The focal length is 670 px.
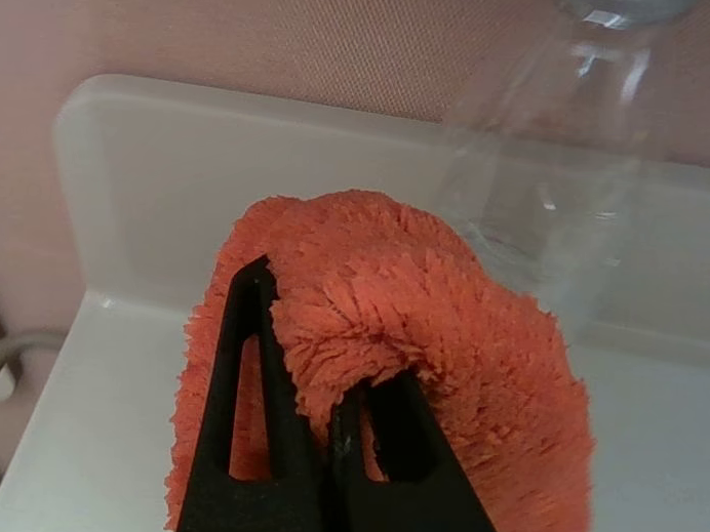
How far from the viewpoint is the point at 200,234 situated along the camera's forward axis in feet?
1.03

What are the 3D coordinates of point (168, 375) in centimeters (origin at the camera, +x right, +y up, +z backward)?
(-9.8, -5.7, -33.4)

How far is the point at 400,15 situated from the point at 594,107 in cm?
8.2

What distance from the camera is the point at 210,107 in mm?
261

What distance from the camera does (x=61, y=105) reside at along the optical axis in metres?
0.28

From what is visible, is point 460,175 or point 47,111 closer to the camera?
point 460,175

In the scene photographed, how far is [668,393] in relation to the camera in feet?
1.00

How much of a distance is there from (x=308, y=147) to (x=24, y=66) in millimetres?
125

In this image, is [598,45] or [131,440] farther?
[131,440]

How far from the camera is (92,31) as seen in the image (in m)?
0.25

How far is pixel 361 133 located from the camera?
262 millimetres

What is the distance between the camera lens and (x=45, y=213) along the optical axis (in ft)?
1.10

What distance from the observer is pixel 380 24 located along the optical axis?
241mm

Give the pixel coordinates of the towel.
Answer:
(464, 339)

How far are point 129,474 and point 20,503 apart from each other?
0.05 meters

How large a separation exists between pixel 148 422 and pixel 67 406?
4.2 cm

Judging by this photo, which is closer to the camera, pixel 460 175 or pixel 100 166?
pixel 460 175

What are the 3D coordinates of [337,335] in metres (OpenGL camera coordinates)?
(-0.003, -0.010, -0.096)
